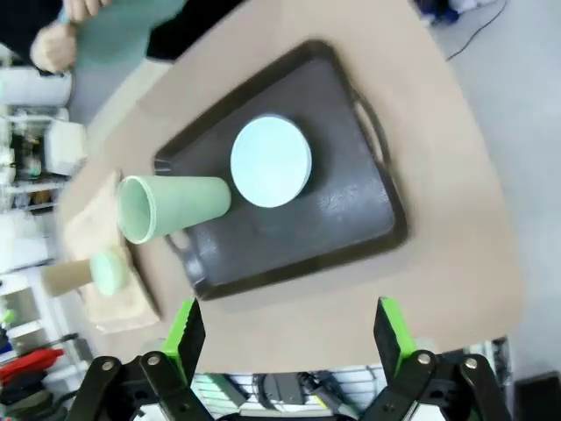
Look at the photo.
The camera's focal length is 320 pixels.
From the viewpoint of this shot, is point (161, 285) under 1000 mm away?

yes

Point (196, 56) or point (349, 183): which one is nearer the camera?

Point (349, 183), it seems.

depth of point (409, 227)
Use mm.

About 372 mm.

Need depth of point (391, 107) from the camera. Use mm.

That's 359 mm.

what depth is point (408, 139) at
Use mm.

Approximately 357 mm.

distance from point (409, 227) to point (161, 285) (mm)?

approx 516 mm

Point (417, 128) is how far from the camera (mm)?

Depth: 348 mm.

